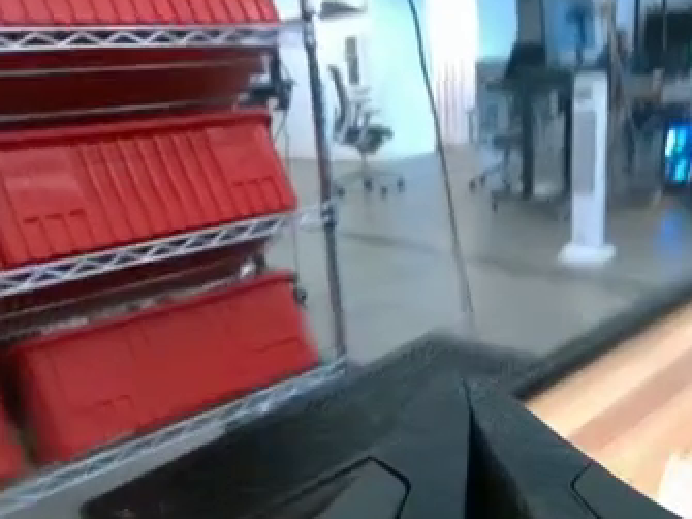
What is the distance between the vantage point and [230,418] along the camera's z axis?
130.5 cm

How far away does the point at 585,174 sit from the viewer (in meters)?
3.459

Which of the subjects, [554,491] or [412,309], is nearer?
[554,491]

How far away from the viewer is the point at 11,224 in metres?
1.062

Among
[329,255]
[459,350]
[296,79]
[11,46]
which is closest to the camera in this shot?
[459,350]

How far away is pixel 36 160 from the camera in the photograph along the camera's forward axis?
1.098 metres

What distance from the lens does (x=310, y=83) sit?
134.1 centimetres

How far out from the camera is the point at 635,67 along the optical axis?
11.971 ft

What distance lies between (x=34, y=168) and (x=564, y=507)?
1163mm

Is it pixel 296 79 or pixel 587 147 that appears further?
pixel 587 147

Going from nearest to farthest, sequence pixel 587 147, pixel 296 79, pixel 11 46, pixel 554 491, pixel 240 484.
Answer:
pixel 554 491
pixel 240 484
pixel 11 46
pixel 296 79
pixel 587 147

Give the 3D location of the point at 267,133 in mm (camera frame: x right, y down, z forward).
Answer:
(-148, -243, 1332)

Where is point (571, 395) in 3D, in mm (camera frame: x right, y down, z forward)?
(168, 102, 483)

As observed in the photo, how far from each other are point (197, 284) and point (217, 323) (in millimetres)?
87

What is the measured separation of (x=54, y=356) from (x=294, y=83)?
66.2 cm

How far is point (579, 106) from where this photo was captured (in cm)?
341.6

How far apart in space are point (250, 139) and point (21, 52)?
0.410m

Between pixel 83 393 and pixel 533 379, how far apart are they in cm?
92.5

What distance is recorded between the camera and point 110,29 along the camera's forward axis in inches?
42.33

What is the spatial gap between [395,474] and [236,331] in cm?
132.8

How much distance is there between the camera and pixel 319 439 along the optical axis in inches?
29.69

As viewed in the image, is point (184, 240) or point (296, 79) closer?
point (184, 240)

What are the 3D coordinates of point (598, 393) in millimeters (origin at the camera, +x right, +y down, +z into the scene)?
(188, 100, 481)
